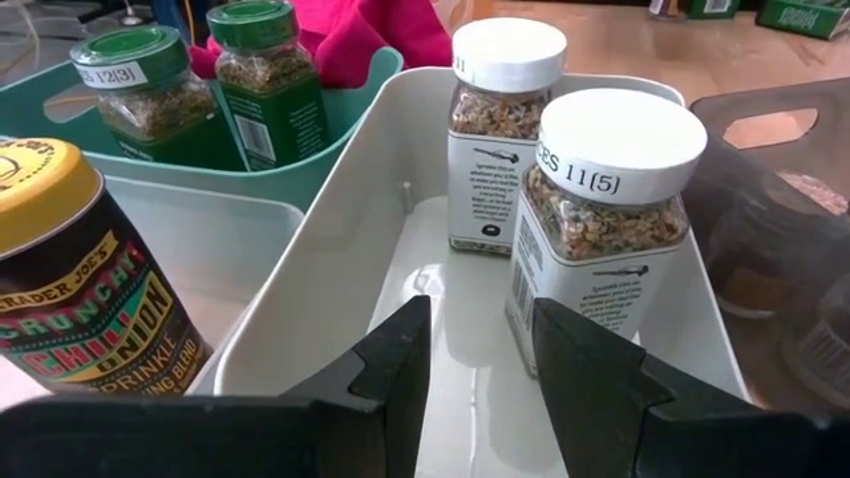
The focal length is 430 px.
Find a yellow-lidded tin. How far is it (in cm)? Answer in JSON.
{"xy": [98, 332], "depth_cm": 13.6}
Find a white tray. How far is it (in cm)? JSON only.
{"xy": [367, 258], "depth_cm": 20.6}
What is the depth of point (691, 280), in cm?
15.6
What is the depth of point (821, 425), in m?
0.033
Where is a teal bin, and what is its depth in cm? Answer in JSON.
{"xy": [290, 183], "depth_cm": 17.3}
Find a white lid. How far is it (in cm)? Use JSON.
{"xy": [509, 48], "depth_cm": 16.8}
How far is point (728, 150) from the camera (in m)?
0.175
